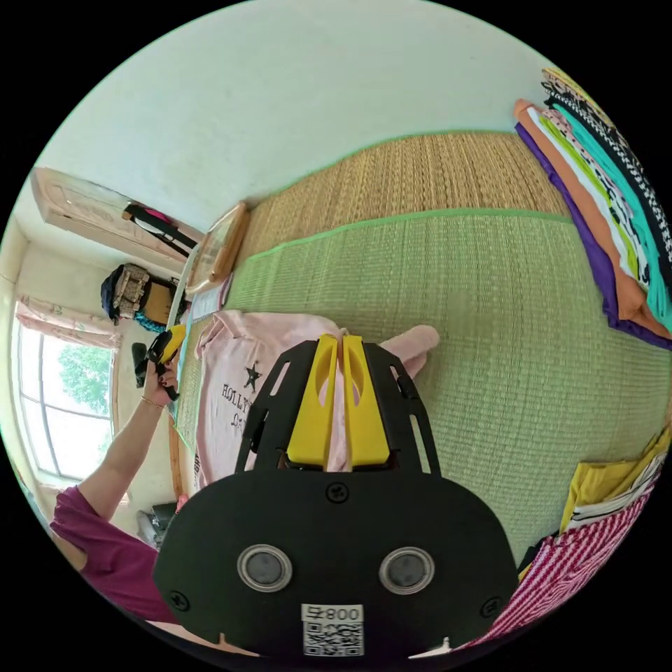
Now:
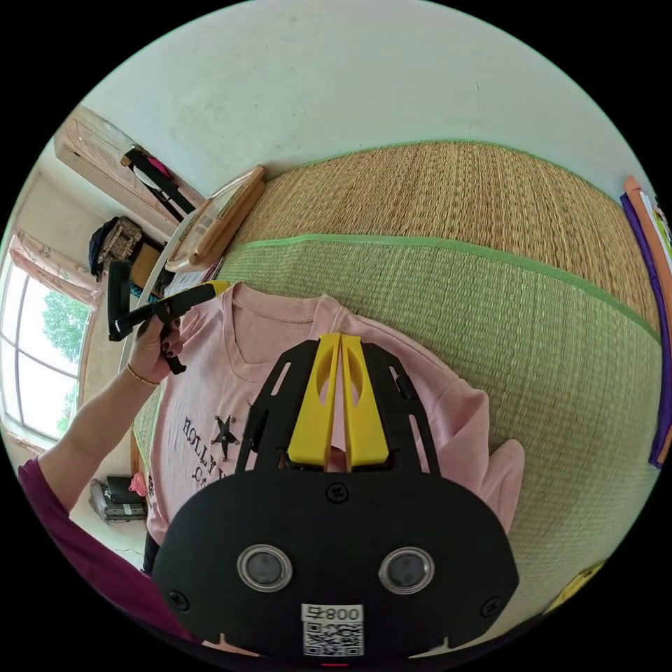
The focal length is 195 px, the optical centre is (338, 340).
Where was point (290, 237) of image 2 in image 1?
[274, 247]
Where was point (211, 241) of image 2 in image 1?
[222, 263]
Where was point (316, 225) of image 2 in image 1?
[288, 236]
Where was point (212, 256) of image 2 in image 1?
[224, 273]
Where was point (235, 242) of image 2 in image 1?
[238, 261]
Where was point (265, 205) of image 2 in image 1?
[253, 230]
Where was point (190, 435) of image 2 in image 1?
[228, 395]
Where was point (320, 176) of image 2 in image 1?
[285, 201]
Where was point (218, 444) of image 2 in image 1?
[249, 387]
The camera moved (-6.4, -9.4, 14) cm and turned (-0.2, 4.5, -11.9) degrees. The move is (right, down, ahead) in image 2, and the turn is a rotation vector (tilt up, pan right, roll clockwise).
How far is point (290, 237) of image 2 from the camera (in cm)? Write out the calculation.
In image 1: (274, 247)
Lens distortion: too large to triangulate
Estimated depth ≈ 26.8 cm
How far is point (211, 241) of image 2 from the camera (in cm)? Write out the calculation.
In image 1: (222, 263)
Lens distortion: too large to triangulate
Estimated depth ≈ 32.9 cm
